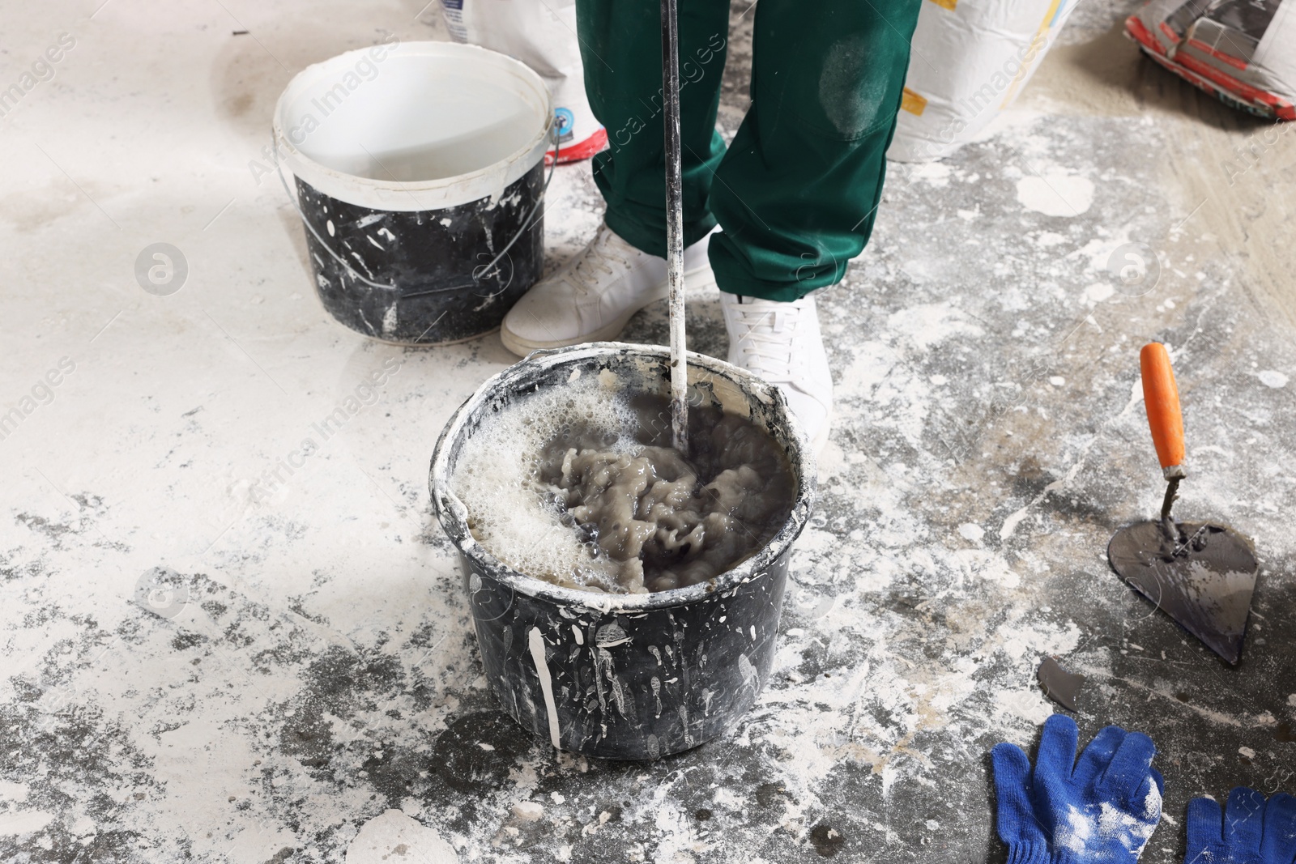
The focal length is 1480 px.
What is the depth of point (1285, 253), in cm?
177.9
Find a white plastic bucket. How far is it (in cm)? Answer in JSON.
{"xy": [419, 184], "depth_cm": 148.5}
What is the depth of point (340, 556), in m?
1.433
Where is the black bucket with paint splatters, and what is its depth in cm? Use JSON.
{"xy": [625, 637], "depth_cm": 115.1}
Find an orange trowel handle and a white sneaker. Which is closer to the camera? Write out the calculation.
Orange trowel handle: at (1163, 408), depth ≈ 141.8 cm
White sneaker: at (595, 294), depth ≈ 162.7 cm
Compare the depths: 141.8 < 162.7
Closer: orange trowel handle
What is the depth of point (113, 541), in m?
1.433
